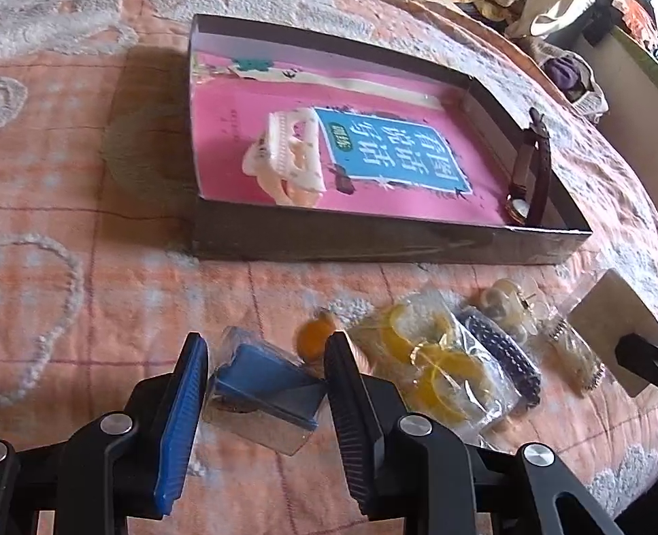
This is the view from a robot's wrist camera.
farther one between the spot at pixel (168, 235) and the spot at pixel (167, 446) = The spot at pixel (168, 235).
depth to the spot at pixel (544, 58) = 137cm.
depth reading for the spot at pixel (162, 453) = 7cm.
the spot at pixel (9, 104)/the spot at pixel (169, 531) farther from lens = The spot at pixel (9, 104).
camera range to the spot at pixel (100, 435) = 7cm.
